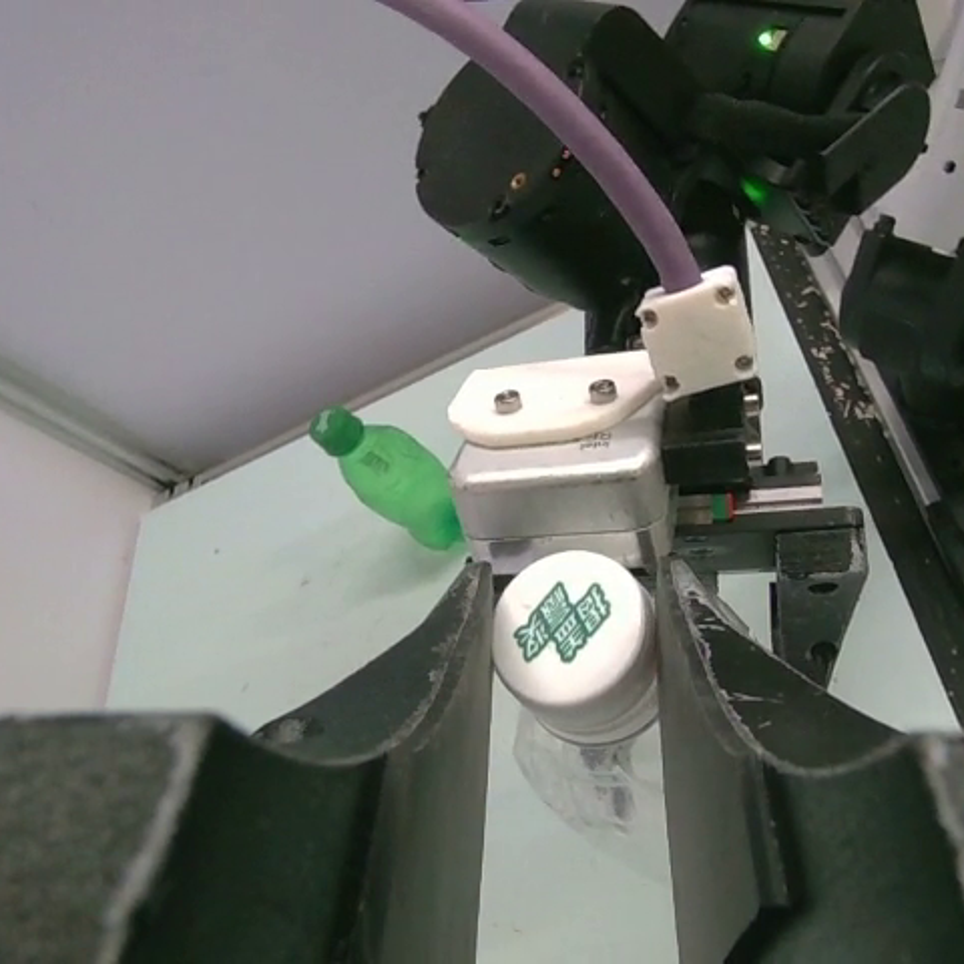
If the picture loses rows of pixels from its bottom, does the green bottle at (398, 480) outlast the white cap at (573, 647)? Yes.
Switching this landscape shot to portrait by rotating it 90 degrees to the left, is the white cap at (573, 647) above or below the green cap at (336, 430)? Above.
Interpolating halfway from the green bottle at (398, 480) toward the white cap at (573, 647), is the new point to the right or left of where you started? Right.
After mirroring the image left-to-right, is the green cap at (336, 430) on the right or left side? Right.
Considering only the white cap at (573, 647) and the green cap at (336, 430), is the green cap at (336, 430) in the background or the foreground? The background.
